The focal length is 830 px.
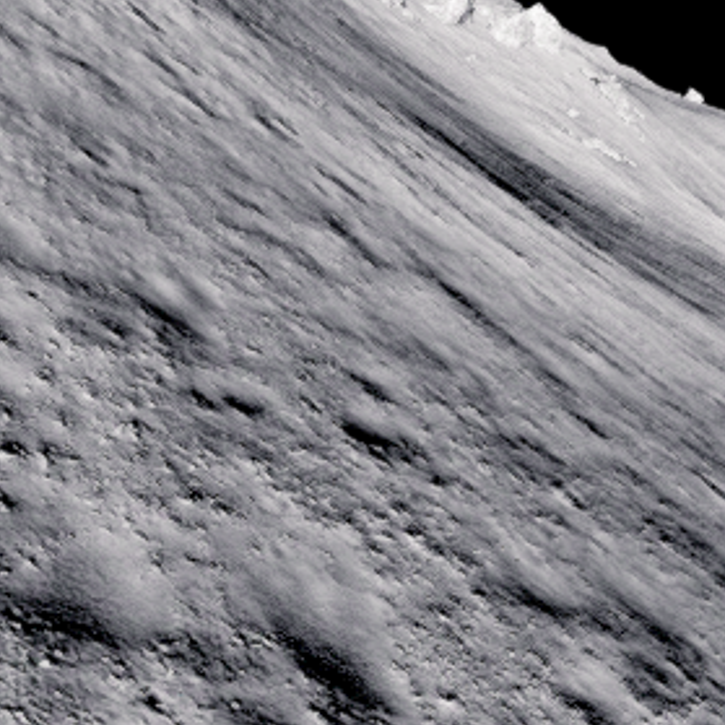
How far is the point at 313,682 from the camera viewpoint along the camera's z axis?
5.33 m

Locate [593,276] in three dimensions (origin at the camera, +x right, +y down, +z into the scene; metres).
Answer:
(5.87, -2.14, 21.20)

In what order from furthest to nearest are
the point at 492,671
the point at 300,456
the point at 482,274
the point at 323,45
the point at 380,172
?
the point at 323,45, the point at 380,172, the point at 482,274, the point at 300,456, the point at 492,671

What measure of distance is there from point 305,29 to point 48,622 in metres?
26.9

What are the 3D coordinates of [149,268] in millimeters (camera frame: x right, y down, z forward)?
(-2257, -978, 8876)

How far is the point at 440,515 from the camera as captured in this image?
25.6 feet

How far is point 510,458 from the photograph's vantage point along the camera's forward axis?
9.56 meters

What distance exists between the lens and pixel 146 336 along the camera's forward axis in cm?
777

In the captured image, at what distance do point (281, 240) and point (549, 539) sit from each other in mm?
5547

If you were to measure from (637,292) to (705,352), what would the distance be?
2819 millimetres

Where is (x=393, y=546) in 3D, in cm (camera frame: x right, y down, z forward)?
(27, 158, 700)

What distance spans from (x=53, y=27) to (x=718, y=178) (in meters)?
59.2

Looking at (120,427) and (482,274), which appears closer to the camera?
(120,427)

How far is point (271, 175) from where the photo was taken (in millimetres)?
13654

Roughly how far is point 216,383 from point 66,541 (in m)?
2.66

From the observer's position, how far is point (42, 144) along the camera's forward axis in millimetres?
10093

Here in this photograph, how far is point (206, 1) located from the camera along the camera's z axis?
22.6m

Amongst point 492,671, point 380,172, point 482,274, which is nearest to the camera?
point 492,671

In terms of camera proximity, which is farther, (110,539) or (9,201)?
(9,201)

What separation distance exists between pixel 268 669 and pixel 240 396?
120 inches

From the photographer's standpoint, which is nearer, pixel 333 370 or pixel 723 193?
pixel 333 370

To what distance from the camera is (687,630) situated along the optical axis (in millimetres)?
8330

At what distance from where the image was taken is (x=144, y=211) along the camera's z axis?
394 inches
